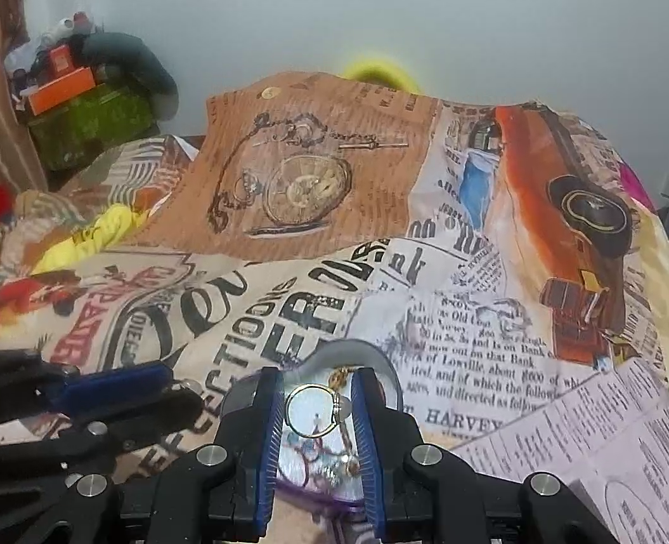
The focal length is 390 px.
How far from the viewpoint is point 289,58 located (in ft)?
4.271

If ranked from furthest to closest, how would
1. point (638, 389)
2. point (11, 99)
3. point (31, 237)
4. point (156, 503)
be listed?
point (11, 99) → point (31, 237) → point (638, 389) → point (156, 503)

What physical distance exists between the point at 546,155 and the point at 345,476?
59.0 cm

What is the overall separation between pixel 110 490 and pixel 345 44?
143.3cm

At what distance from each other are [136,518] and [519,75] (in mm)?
1423

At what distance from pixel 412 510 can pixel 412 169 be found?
0.481 meters

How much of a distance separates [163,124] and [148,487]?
6.288 feet

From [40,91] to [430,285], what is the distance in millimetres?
1542

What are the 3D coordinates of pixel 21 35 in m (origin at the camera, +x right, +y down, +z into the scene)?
(-1.568, -1.245, 1.232)

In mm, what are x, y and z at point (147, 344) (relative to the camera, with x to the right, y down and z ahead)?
(-153, 59, 292)

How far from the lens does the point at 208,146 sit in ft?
2.090

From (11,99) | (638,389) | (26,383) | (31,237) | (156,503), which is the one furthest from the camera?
(11,99)

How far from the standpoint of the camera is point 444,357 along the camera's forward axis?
0.804ft

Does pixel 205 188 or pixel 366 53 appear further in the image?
pixel 366 53

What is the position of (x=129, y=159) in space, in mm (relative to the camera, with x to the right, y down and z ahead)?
(-586, -329, 985)

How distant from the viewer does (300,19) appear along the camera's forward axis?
118.8 cm

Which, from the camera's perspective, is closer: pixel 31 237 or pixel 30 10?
pixel 31 237

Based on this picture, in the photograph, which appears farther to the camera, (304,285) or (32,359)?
(304,285)

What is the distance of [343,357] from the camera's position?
22.5 centimetres

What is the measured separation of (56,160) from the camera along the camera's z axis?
1.359 m

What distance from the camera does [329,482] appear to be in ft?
0.547

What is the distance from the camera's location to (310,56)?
1.278 metres

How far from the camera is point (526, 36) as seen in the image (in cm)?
99.5
